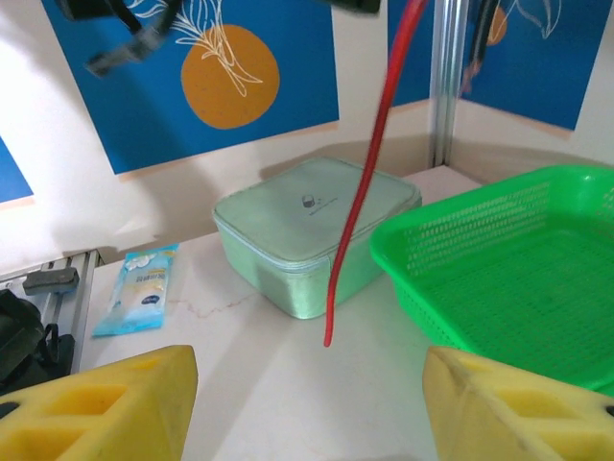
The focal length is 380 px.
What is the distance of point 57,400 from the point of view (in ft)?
0.22

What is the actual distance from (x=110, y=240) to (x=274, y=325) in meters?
0.39

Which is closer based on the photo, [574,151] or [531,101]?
[574,151]

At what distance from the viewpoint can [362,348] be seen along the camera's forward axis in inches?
16.97

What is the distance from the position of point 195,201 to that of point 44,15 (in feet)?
1.11

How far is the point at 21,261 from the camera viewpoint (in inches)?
25.09

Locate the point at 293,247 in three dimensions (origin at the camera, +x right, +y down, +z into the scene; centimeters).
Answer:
(-1.5, 2.0, 46.0)

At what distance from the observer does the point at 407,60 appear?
0.72 m

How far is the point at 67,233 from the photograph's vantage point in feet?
2.11

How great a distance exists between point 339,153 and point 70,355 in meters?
0.56

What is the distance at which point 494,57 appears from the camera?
651mm

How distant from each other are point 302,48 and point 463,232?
0.40m

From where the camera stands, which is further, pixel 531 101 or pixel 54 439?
pixel 531 101

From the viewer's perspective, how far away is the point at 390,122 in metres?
0.77

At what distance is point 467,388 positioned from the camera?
0.234 feet

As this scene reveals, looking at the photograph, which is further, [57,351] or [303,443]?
[57,351]

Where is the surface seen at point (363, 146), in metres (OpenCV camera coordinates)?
(0.119, -0.173, 0.776)

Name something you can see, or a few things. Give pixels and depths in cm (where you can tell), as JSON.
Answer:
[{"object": "red wire", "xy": [363, 192]}, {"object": "pale green lidded box", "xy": [317, 231], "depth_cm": 48.5}]
